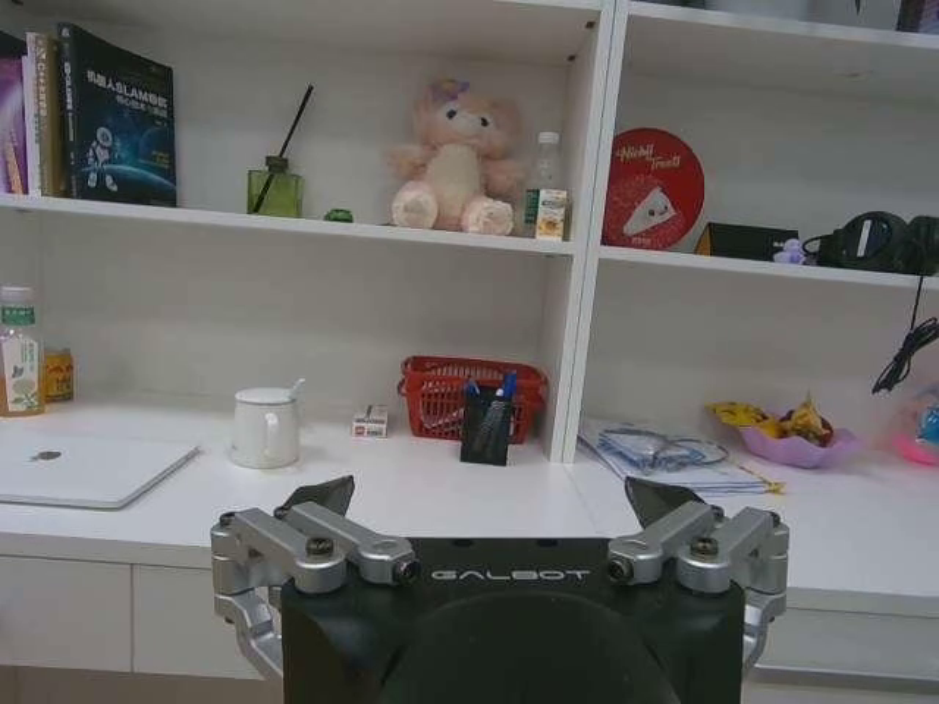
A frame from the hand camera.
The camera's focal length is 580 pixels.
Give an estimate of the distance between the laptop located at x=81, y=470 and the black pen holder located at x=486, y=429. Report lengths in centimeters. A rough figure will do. ~54 cm
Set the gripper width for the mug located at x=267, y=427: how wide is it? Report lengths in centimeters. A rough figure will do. 9 cm
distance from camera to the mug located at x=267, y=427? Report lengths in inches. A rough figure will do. Around 30 in.
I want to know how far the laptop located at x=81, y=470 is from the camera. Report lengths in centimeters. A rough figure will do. About 70 cm from the camera.
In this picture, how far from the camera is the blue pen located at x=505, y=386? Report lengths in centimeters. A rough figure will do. About 90 cm.
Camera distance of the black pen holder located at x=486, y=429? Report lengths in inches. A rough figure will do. That's 35 in.
